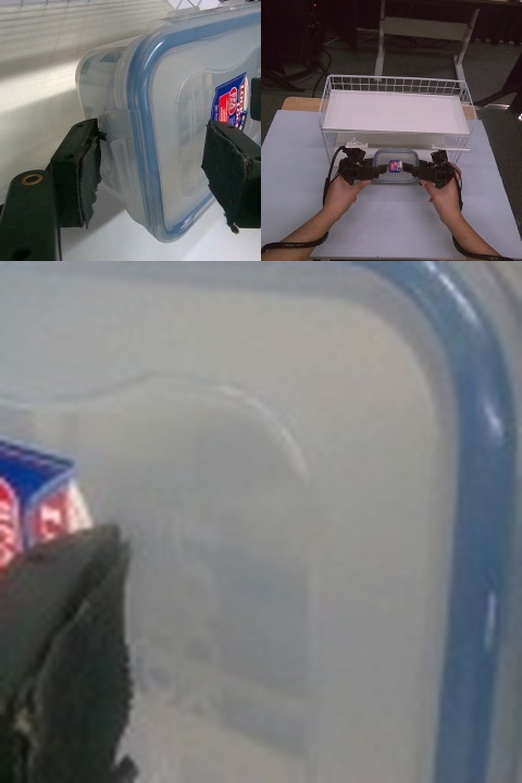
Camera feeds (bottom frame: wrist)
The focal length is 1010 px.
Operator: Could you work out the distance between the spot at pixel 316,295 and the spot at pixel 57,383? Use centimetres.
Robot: 3.8
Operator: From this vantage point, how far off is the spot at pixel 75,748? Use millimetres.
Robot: 79
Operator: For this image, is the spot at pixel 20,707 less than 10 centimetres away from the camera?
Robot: Yes
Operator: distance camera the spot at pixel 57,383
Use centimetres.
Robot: 10.5
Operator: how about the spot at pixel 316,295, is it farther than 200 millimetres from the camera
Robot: No
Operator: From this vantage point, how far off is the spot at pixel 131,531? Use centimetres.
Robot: 10.1
